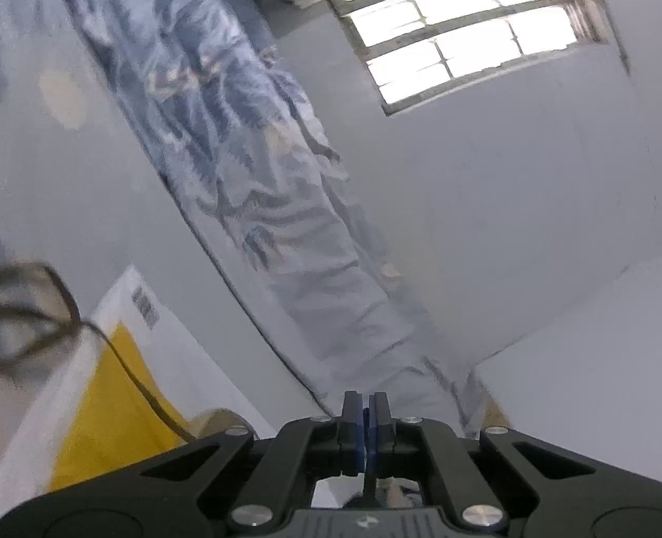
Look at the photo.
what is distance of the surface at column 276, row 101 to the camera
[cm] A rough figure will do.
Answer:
about 87 cm
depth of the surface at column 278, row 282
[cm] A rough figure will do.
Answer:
about 79 cm
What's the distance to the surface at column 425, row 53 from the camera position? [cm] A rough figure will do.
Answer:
about 137 cm
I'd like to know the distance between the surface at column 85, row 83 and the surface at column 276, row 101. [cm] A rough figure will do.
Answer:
about 55 cm
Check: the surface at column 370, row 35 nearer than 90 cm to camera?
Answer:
no
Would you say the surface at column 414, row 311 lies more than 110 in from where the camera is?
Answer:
no
